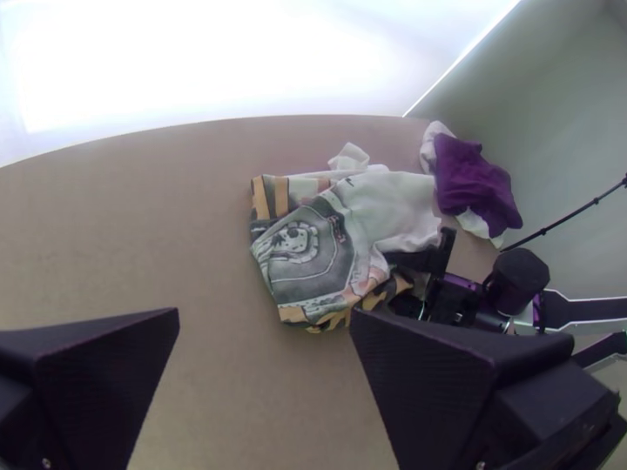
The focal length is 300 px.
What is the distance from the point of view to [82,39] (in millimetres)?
317

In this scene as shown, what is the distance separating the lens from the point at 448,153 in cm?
61.2

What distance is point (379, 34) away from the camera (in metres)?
0.658

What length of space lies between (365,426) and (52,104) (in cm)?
77.2

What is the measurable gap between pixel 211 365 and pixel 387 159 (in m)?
0.484

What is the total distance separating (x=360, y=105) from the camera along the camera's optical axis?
94.1cm

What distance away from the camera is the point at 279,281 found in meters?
0.328

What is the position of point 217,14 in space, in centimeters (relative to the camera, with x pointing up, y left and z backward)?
(42.3, 16.1, -43.6)

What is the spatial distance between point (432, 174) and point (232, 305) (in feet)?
1.689

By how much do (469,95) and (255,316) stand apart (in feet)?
3.856

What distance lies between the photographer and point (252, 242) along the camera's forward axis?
13.68 inches

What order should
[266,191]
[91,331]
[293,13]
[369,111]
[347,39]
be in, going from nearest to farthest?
[91,331]
[266,191]
[293,13]
[347,39]
[369,111]

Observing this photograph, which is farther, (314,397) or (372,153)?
(372,153)

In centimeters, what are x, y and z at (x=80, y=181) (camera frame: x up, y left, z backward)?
(6.6, 27.0, -27.1)

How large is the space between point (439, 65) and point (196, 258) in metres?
1.029

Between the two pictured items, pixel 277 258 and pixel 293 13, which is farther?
pixel 293 13

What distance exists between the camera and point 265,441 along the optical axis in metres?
0.264

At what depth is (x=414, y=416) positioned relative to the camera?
0.226 feet

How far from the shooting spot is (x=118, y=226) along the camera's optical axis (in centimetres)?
27.9

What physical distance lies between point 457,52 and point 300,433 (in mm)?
1154

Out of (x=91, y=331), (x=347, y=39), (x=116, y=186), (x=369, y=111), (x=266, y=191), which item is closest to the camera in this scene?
(x=91, y=331)

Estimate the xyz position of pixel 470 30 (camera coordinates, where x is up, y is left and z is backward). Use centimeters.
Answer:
(67.5, -56.4, -73.2)

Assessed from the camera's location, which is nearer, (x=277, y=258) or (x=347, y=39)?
(x=277, y=258)
